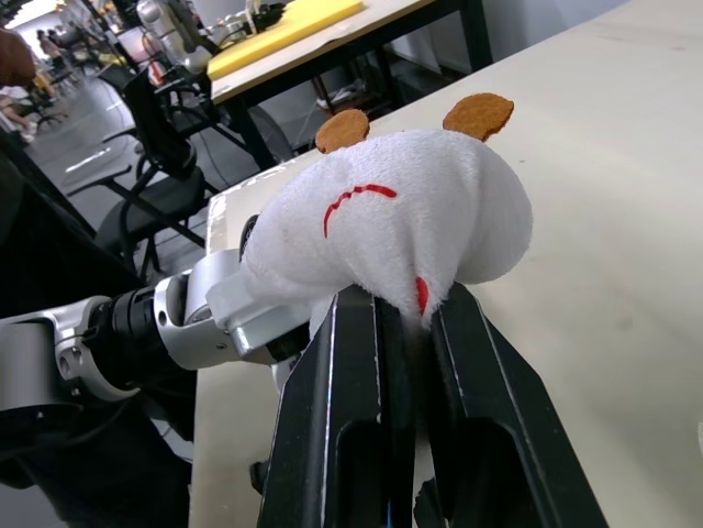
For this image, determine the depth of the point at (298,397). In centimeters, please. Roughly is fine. It's 6 centimeters away.
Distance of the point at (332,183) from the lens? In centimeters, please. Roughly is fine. Approximately 9 centimeters.
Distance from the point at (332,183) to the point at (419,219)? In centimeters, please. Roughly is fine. About 2 centimeters, straight-line.
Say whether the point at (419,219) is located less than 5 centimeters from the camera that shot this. no
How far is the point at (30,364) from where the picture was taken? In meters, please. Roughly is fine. Estimated at 0.24 meters.
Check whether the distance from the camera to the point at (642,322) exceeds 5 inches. yes
